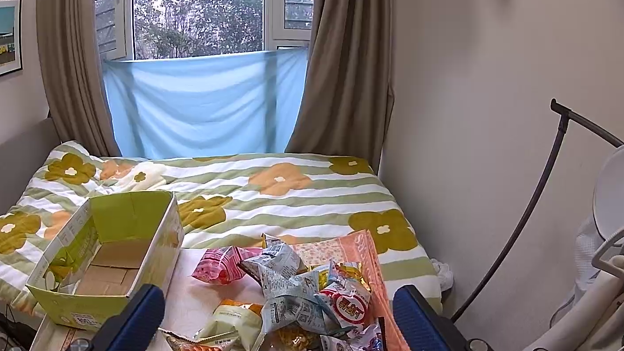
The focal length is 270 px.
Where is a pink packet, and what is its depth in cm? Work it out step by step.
Position in the image: (219, 265)
Edge pixels: (223, 285), (227, 246)
Size in pixels = √((227 - 223)² + (285 - 246)²) = 39 px
Real size ≈ 7.1 cm
Distance = focal length × real size / size in pixels = 270 × 7.1 / 39 = 49.2 cm
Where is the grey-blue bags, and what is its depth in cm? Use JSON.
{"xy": [290, 298], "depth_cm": 36.9}
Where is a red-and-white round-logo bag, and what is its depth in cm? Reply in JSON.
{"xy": [349, 302], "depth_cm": 38.3}
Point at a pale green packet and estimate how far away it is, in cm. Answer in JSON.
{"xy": [239, 322], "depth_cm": 36.9}
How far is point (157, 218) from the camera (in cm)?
58.9
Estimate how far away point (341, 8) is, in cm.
122.2
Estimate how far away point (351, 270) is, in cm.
46.6
